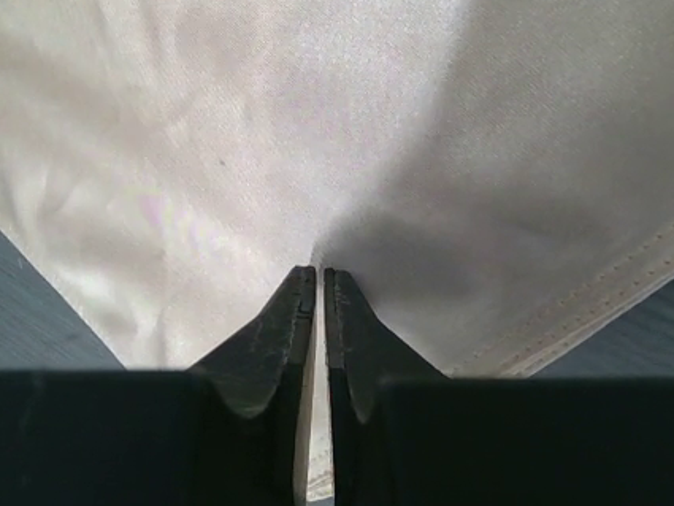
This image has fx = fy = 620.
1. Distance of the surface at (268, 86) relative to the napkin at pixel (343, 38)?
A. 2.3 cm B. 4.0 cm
A
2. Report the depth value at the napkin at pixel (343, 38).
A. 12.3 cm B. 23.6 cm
A
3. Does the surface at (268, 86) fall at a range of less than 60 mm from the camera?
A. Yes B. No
B
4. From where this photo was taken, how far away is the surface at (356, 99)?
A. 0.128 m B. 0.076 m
A
